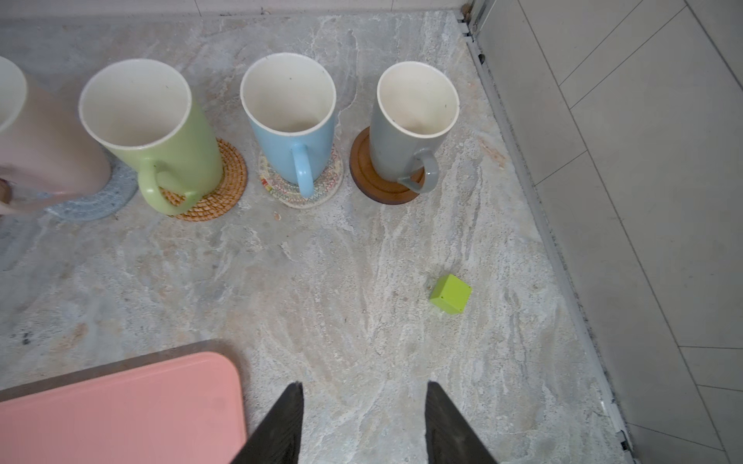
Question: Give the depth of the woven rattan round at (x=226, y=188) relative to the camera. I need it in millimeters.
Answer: around 309 millimeters

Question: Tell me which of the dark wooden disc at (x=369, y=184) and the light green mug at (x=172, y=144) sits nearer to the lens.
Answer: the light green mug

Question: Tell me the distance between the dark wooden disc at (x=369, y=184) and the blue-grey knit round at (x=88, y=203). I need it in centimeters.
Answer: around 31.5 centimeters

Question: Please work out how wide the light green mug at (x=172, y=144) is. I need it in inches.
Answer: around 3.0 inches

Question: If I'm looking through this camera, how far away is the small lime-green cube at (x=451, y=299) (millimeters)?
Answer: around 284 millimeters

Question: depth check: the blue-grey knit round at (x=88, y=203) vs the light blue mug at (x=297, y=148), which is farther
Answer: the blue-grey knit round

